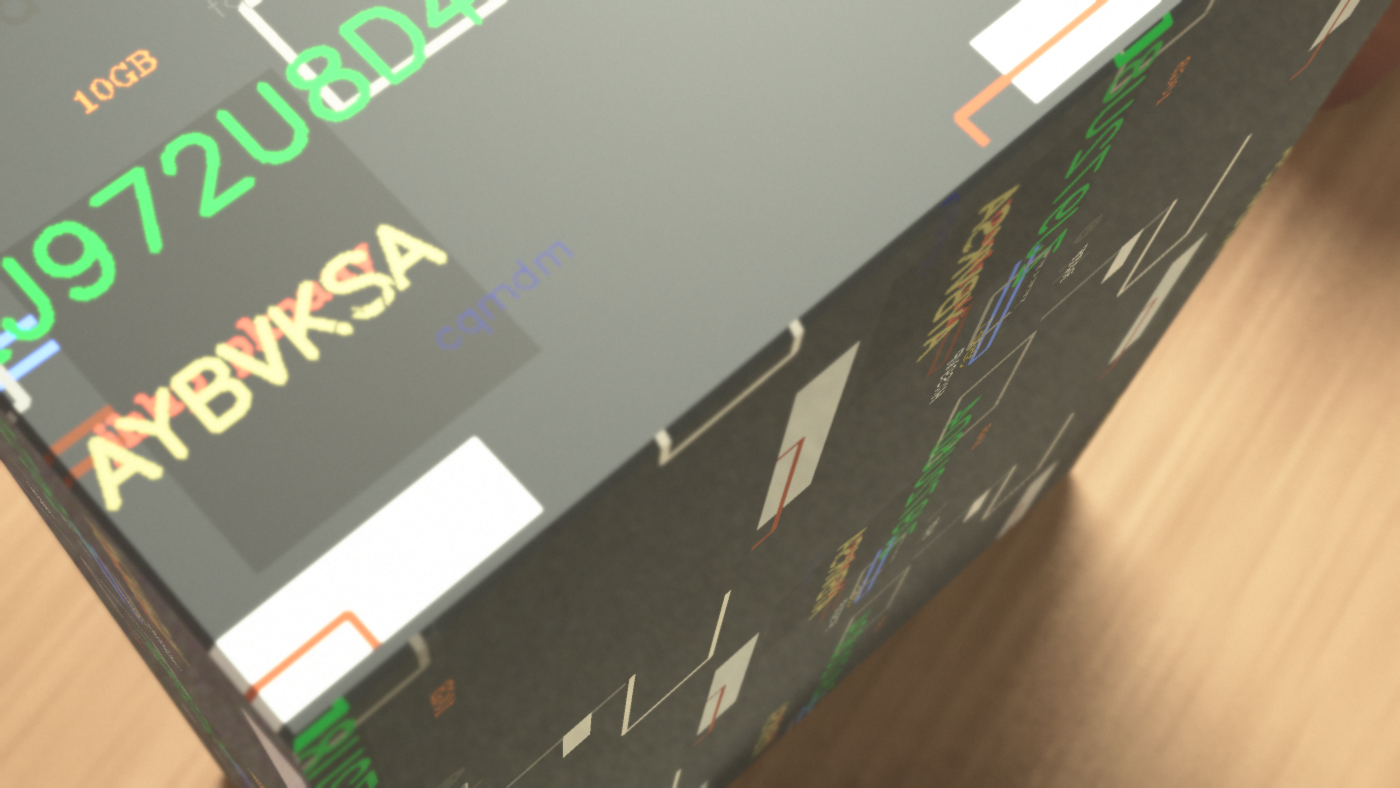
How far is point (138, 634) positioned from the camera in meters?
0.219

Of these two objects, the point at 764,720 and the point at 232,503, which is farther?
the point at 764,720

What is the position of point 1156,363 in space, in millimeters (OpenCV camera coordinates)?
(91, -6, 387)

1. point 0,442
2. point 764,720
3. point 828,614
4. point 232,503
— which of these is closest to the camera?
point 232,503

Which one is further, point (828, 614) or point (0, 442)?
point (828, 614)

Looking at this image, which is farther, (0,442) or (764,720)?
(764,720)

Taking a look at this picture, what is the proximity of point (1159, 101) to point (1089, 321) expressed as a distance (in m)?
0.072

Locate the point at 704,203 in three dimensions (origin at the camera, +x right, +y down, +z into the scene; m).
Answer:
(0.000, -0.014, 0.148)

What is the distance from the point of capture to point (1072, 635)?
363 mm

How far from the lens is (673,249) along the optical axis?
146 millimetres

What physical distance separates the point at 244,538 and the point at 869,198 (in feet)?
0.174

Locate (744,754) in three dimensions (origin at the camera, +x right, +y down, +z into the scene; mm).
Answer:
(8, 61, 328)

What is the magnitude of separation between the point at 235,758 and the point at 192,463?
0.108 m

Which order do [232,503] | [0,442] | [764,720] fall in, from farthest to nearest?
[764,720]
[0,442]
[232,503]

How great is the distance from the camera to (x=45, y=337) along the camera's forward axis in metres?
0.139

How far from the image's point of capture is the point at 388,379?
0.140 m

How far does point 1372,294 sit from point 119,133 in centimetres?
30.9

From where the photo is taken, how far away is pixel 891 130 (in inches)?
5.96

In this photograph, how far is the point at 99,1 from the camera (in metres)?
0.151

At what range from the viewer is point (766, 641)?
0.249 m

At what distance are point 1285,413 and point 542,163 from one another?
27.0 centimetres

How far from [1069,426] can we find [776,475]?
0.496 ft

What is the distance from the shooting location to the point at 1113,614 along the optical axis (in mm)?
365
